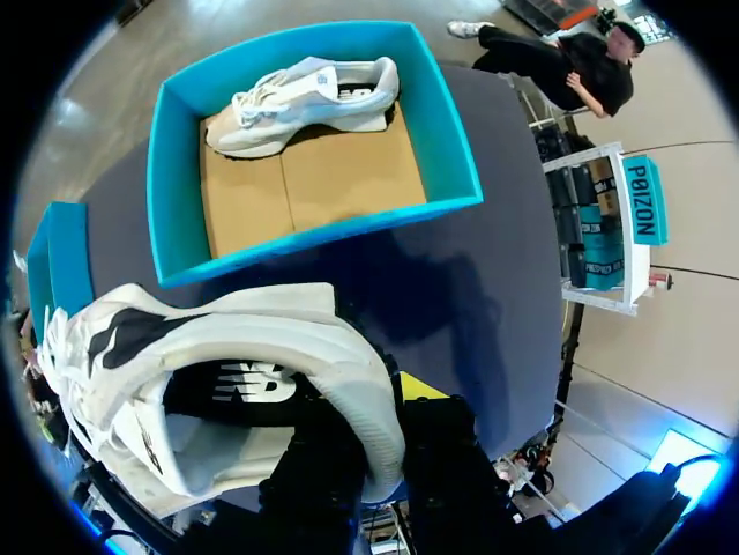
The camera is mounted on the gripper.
Do you think point column 282, row 116 or point column 216, row 184 is closer to the camera? -> Point column 282, row 116, I think.
In this picture, how far from the camera is point column 346, row 139? Answer in inches. -> About 12.9 inches from the camera.
Camera distance of point column 471, row 294? Answer in inches. -> 16.2 inches or so.
Q: distance between point column 315, row 224 and point column 471, row 294? Answer in inches. -> approx 11.2 inches
I want to know how far point column 282, row 116 is from point column 216, row 184. Answer in inches. -> About 6.3 inches apart.
Which one's nearer, point column 315, row 224 or point column 558, row 415? -> Pretty sure it's point column 315, row 224.
Estimate the camera's range to point column 524, row 238. Answer in inches. -> I'd estimate 16.7 inches.
